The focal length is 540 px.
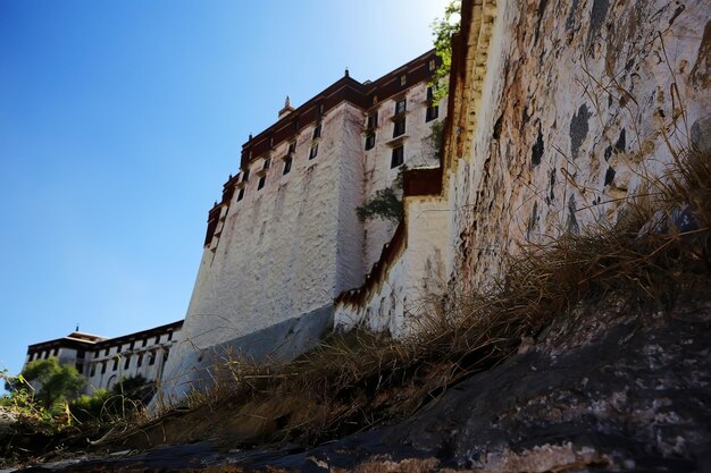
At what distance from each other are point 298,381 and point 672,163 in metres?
1.86

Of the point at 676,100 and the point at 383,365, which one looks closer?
the point at 676,100

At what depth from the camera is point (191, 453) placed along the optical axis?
226cm

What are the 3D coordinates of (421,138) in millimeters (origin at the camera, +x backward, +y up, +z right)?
(-24391, 4413, 3002)

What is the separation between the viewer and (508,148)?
12.7 feet

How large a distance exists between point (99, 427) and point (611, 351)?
4.16 m

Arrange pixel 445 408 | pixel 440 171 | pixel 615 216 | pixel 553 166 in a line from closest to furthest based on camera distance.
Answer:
pixel 445 408 → pixel 615 216 → pixel 553 166 → pixel 440 171

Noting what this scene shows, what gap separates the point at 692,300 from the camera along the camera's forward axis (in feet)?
3.55

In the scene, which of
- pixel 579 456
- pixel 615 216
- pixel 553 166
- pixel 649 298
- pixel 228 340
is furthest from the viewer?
pixel 228 340

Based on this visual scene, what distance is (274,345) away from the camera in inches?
788

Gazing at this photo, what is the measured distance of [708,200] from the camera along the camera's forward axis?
1.16m

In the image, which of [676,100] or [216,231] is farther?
[216,231]

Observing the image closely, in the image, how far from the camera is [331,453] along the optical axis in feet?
5.00

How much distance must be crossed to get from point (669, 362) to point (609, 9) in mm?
1614

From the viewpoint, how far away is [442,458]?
1240 millimetres

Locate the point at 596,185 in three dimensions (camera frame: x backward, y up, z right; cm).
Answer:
(-207, 20, 93)

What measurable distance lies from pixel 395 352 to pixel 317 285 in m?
19.8

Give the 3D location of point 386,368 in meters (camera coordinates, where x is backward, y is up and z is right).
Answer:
(-2.12, -0.52, 0.12)

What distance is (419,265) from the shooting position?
27.8 ft

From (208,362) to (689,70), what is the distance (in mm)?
23859

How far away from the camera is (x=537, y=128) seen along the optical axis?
10.1 ft

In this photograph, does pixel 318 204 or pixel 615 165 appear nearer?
pixel 615 165

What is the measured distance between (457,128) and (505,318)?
5022 mm
